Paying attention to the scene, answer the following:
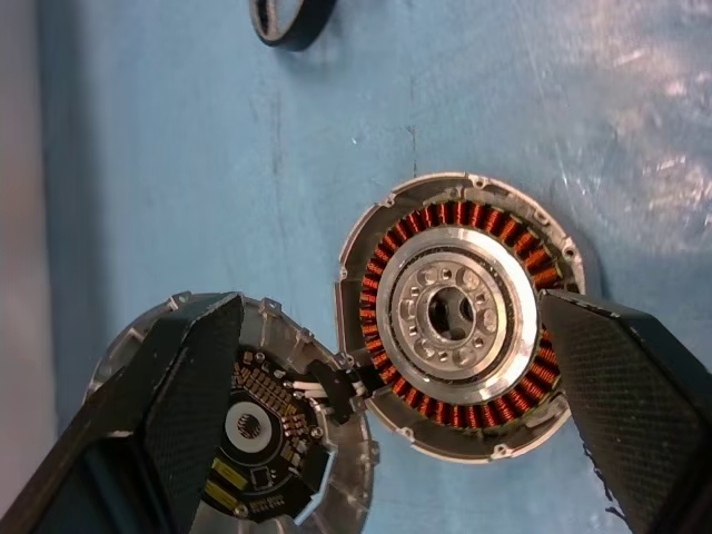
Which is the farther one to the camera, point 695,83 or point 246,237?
point 246,237

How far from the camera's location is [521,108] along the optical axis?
15.6cm

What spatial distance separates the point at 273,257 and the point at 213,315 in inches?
6.58

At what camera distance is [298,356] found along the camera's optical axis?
15.2 centimetres

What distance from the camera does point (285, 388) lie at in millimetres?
146

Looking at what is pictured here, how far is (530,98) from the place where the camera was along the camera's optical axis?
0.15m

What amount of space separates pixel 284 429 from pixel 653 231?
0.13 m

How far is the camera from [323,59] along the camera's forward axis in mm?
220

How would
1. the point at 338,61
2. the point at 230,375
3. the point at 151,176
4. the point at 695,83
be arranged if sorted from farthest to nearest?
1. the point at 151,176
2. the point at 338,61
3. the point at 695,83
4. the point at 230,375

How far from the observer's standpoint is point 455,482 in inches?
7.01

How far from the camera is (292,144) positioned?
0.24 m

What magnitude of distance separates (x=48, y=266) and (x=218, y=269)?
1.289 ft

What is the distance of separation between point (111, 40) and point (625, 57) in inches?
17.08

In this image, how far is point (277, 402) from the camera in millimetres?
143

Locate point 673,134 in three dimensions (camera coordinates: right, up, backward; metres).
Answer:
(0.093, 0.040, -0.128)

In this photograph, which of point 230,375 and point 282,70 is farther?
point 282,70

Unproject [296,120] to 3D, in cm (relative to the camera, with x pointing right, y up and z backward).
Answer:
(-3.3, 8.1, -23.5)

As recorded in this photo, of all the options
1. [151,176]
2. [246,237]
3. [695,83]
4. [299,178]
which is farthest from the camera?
[151,176]

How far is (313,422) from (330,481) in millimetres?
19

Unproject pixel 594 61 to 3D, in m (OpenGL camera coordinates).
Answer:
(0.077, 0.068, -0.140)

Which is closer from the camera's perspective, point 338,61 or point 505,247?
point 505,247

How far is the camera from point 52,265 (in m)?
0.53

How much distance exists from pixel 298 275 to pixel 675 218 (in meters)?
0.17
